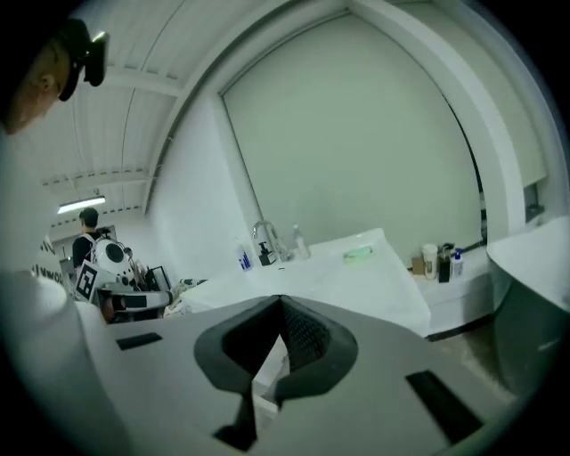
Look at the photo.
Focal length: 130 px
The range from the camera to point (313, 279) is 0.445 meters.
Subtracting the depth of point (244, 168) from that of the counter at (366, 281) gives -0.782 meters.
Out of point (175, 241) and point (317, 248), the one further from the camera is point (175, 241).
